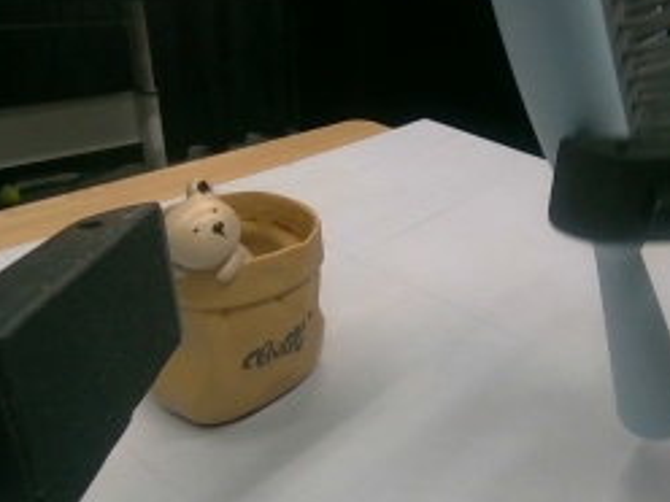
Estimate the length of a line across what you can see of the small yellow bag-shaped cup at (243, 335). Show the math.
True span ≈ 10.6 cm
Endpoints: (227, 422), (271, 191)
Apparent span = √((271 − 227)² + (422 − 191)²) = 235 px
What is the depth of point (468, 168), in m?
0.549
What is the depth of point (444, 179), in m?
0.518
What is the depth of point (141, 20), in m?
1.554
